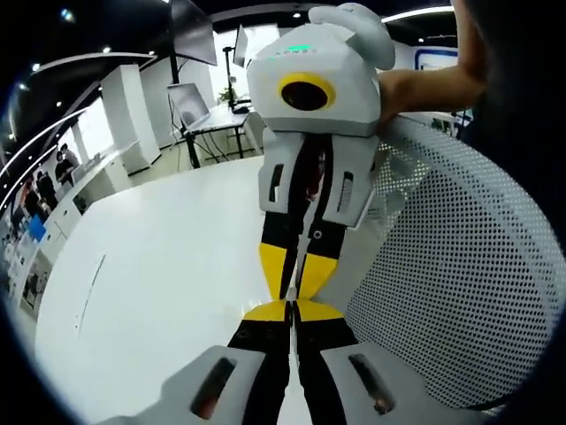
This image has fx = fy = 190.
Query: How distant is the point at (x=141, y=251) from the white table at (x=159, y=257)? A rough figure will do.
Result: 9 centimetres.
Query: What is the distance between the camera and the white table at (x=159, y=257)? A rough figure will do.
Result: 35 centimetres.
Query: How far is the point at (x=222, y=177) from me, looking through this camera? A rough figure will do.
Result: 61 centimetres.
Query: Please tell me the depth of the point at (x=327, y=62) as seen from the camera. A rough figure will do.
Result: 5 centimetres.
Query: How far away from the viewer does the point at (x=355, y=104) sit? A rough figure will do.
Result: 7 centimetres.
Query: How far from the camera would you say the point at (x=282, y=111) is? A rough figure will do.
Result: 9 centimetres.
